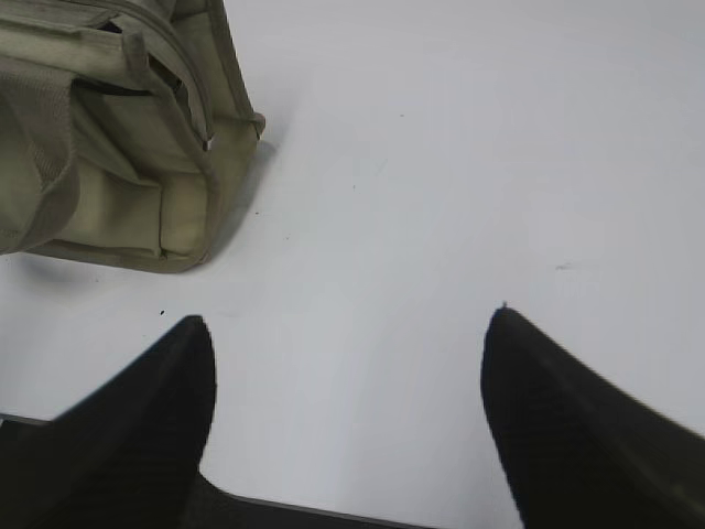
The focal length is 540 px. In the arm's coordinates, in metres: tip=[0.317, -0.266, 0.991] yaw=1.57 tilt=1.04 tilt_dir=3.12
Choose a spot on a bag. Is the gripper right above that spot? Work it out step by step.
Bag: pixel (130, 131)
Spot straight below the gripper: (332, 501)
Gap right in the image ≈ -0.103 m
Gap up in the image ≈ 0.155 m
Image right, in the arm's axes = (cos(yaw), sin(yaw)) = (cos(1.57), sin(1.57)) = (0.001, 1.000)
Image up, in the arm's axes = (-sin(yaw), cos(yaw)) = (-1.000, 0.001)
Move = gap right · image right + gap up · image up = -0.103 · (0.001, 1.000) + 0.155 · (-1.000, 0.001) = (-0.155, -0.103) m
Target = tip + move = (0.317, -0.266) + (-0.155, -0.103) = (0.162, -0.369) m
Length of the move = √((-0.155)² + (-0.103)²) = 0.186 m
Lined up (within 0.02 m)? 0.186 ≥ 0.02, so no
